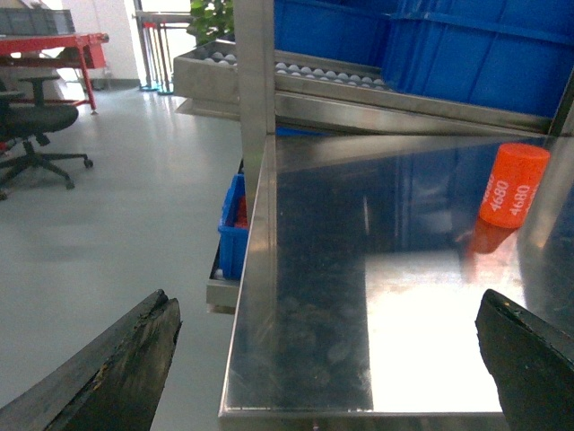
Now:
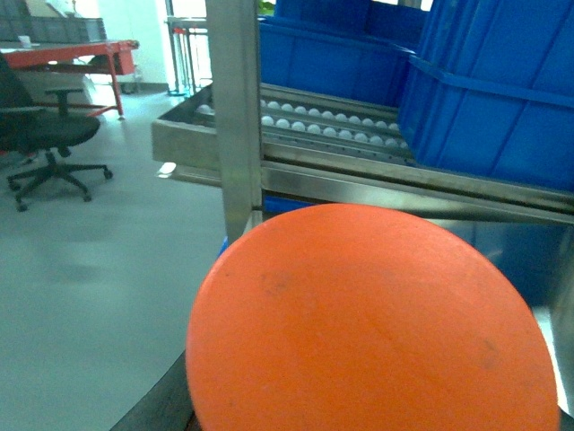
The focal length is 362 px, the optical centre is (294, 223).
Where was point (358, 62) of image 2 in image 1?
[342, 25]
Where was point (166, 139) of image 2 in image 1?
[186, 74]
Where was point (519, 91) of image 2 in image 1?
[489, 24]
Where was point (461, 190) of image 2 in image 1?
[445, 115]
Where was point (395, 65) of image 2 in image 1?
[376, 29]
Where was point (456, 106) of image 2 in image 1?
[438, 41]
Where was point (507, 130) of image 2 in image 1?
[480, 62]
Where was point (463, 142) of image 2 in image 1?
[444, 74]
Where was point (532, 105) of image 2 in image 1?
[500, 38]
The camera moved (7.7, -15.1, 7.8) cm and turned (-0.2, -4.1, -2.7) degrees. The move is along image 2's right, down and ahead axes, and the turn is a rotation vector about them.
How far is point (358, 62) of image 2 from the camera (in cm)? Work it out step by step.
Match in image 1: (342, 25)
Lens distortion: small
Corrected for the turn = (342, 25) rotated by (0.2, 4.1, 2.7) degrees = (378, 24)
Parallax in y = 24 - 62 = -38 px
Pixels from centre = 24 - 223 = -199 px
Depth = (focal length * move down - pixels from centre * move ahead) / parallax = (362 * (-15.1) - (-199) * 7.8) / (-38) = (-5466.2 - (-1552.2)) / (-38) = -3914 / (-38) = 103.0 cm
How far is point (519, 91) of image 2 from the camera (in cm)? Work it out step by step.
Match in image 1: (489, 24)
Lens distortion: small
Corrected for the turn = (489, 24) rotated by (0.2, 4.1, 2.7) degrees = (534, 24)
Parallax in y = 24 - 91 = -67 px
Pixels from centre = 24 - 223 = -199 px
Depth = (focal length * move down - pixels from centre * move ahead) / parallax = (362 * (-15.1) - (-199) * 7.8) / (-67) = (-5466.2 - (-1552.2)) / (-67) = -3914 / (-67) = 58.4 cm
